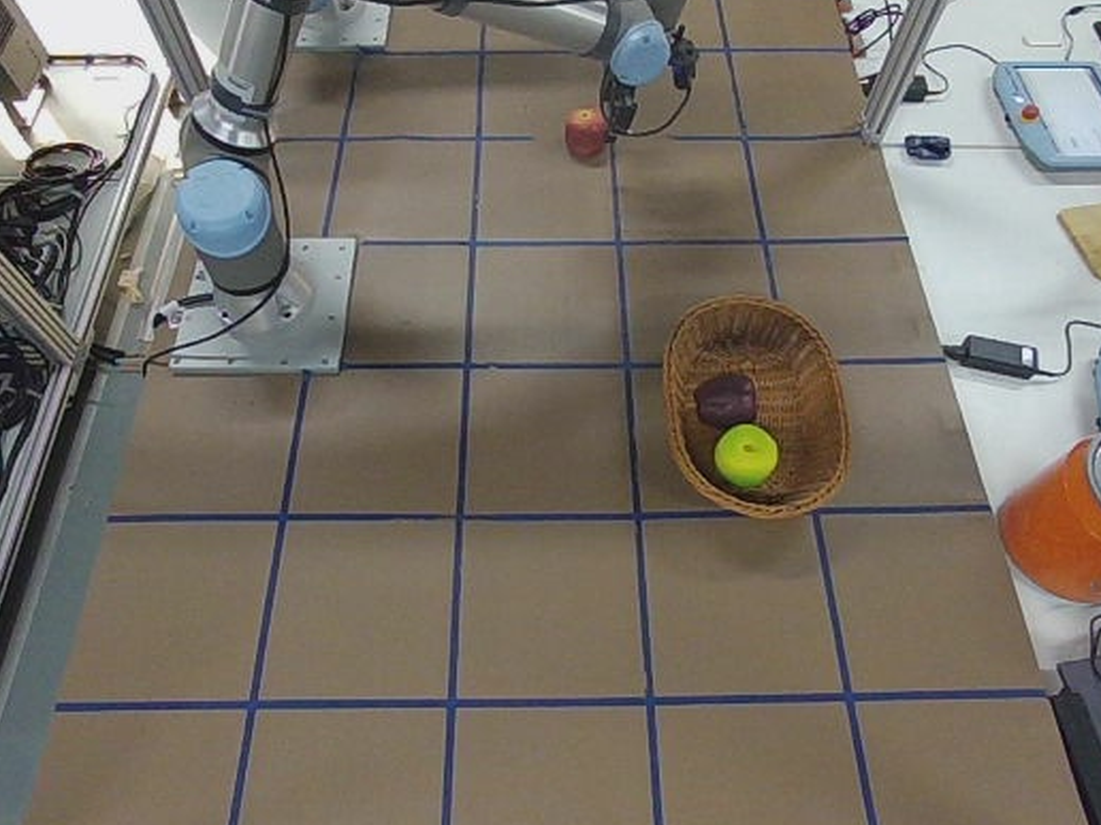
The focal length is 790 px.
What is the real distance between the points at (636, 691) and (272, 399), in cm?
65.4
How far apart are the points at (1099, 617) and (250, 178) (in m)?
1.28
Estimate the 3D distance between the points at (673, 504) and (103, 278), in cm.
178.9
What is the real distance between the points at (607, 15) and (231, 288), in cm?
62.1
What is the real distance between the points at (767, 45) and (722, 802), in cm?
135.5
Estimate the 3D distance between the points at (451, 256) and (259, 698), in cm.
71.3
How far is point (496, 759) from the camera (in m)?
0.92
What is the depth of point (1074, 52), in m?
1.65
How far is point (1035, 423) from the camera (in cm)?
121.5
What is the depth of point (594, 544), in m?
1.05
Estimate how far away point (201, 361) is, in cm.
117.7
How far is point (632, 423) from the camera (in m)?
1.13
